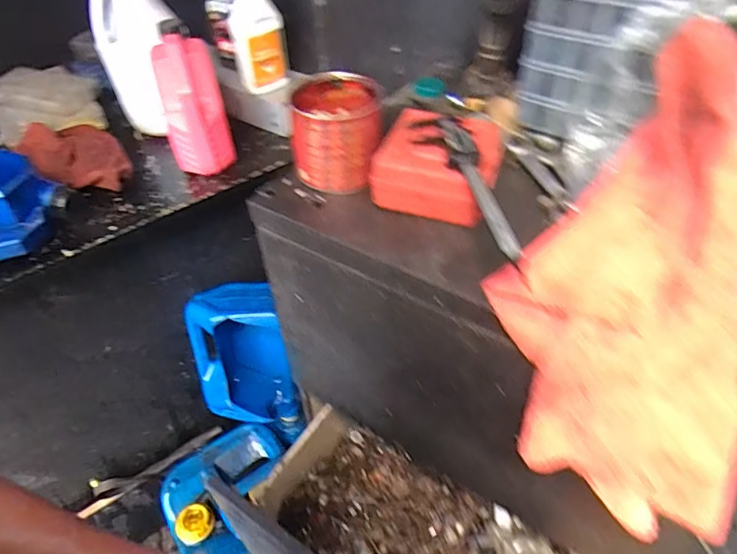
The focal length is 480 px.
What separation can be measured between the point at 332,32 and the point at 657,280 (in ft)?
2.748

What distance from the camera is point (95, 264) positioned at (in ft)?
2.587

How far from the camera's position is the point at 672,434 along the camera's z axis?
35.3 centimetres

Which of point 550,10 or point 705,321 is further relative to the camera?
point 550,10

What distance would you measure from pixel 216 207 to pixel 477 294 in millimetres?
575

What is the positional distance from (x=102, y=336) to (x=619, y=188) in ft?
2.956

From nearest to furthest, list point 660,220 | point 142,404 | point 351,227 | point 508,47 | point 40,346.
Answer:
1. point 660,220
2. point 351,227
3. point 508,47
4. point 40,346
5. point 142,404

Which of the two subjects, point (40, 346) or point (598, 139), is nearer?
point (598, 139)

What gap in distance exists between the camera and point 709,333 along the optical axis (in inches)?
13.54

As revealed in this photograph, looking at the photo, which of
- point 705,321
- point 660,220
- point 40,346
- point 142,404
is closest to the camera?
point 705,321

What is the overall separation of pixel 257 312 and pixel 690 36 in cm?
80.5

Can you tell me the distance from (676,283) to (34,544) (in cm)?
46.8

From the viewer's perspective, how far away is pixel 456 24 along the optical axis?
79.0cm

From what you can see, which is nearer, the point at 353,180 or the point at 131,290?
the point at 353,180

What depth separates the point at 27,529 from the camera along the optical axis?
299 millimetres

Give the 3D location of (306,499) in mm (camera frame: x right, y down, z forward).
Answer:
(-107, 385, 838)

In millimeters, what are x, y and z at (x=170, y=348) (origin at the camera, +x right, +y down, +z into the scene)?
(-431, 156, 1056)

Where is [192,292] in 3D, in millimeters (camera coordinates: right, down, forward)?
(-363, 32, 1001)

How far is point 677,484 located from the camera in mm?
366

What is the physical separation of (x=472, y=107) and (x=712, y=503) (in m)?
0.523

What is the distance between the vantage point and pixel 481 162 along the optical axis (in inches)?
19.36

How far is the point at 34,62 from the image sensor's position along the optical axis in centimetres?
105.4

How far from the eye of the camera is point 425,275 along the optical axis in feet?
1.466
